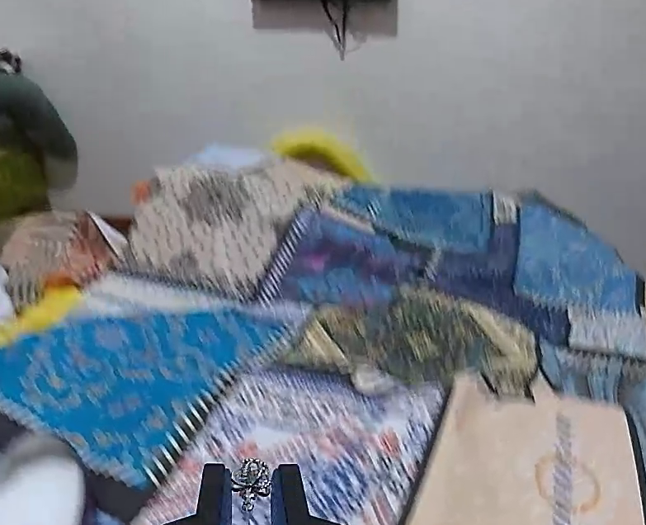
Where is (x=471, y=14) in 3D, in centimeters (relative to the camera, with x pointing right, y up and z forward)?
(43.1, 70.3, 127.2)

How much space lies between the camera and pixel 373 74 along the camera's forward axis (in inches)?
55.57

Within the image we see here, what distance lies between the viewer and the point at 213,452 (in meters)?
0.329

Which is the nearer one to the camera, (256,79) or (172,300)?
(172,300)

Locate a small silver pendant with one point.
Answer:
(250,473)

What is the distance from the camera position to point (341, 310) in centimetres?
53.6

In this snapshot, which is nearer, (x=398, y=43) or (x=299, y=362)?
(x=299, y=362)

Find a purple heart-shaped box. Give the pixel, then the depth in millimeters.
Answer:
[22, 503], 247 millimeters

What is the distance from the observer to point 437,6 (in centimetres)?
128.2

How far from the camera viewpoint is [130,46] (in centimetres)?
149.2

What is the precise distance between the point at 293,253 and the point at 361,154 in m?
0.894

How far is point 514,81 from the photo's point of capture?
4.354ft

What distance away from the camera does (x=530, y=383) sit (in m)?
0.427

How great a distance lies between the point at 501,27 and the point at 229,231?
1069 mm

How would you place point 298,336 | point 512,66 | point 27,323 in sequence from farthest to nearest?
point 512,66 > point 27,323 > point 298,336

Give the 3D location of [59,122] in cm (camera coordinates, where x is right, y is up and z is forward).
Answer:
(-86.5, 51.4, 153.6)

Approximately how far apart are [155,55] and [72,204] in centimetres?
68.4

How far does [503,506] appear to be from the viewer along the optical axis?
27.6 centimetres

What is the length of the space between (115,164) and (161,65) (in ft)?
1.334
